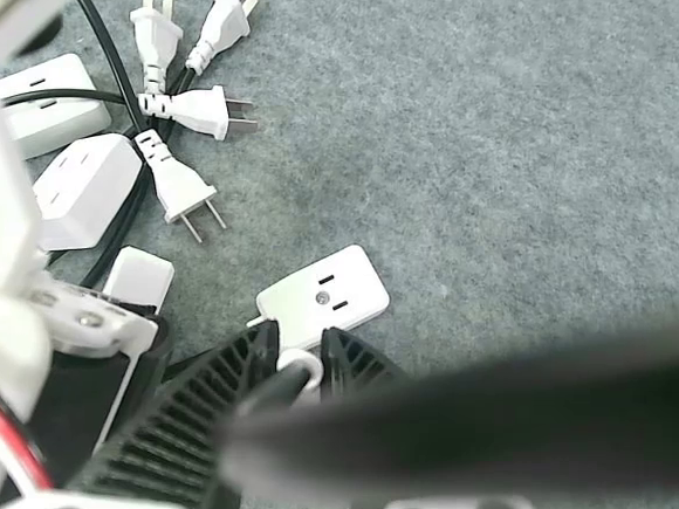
* **depth of the white outlet socket near <322, 296> (centimeters):** 21.8
* **measured depth of the loose two-prong plug near <179, 185> (centimeters):** 22.6
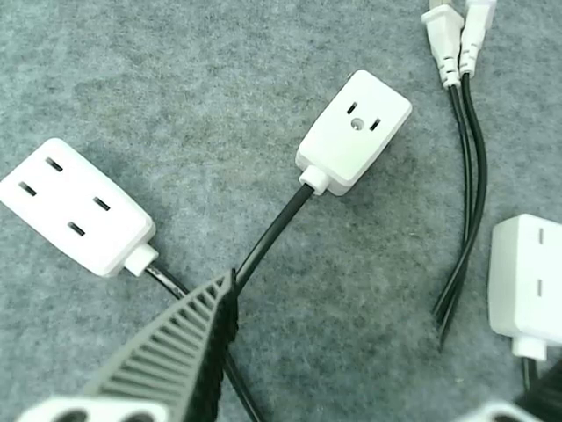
* **depth of the triple outlet near <527, 277> (centimeters):** 15.1
* **measured depth of the single white outlet socket near <353, 132> (centimeters):** 14.9
